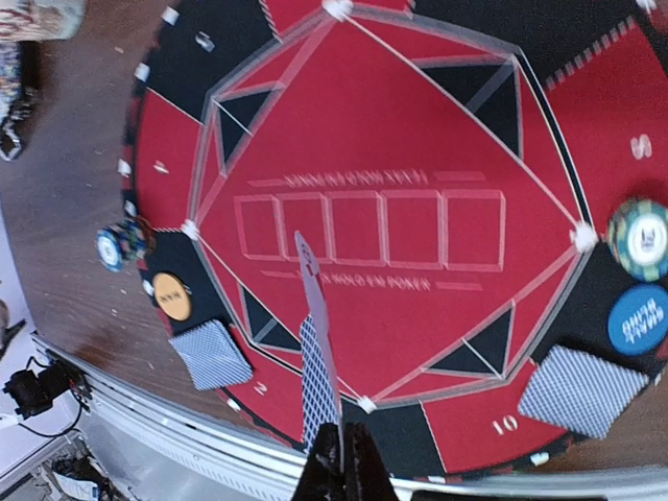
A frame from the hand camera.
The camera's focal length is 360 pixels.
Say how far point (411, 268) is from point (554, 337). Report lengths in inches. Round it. That's roughly 4 in.
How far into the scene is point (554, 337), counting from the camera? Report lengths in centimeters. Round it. 19 cm from the camera.
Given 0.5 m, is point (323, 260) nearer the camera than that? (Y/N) Y.
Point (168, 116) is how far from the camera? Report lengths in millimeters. Estimated at 257 mm.
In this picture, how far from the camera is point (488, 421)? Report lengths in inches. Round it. I'd say 9 in.
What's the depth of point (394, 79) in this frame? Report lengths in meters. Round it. Roughly 0.19 m from the viewpoint.
